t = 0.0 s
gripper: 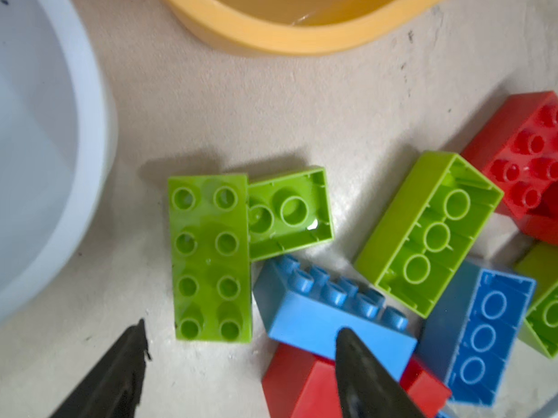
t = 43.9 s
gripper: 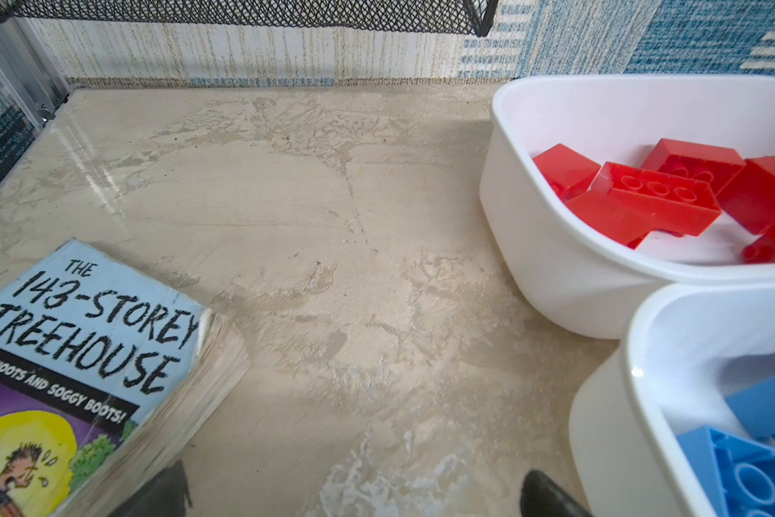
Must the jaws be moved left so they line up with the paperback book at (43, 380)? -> yep
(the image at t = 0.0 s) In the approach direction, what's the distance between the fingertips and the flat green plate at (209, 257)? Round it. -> about 3 cm
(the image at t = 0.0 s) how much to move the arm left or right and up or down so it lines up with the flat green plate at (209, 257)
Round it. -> 1 cm to the left, 1 cm up
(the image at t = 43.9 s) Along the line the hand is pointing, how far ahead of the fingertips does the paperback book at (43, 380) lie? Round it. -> about 5 cm
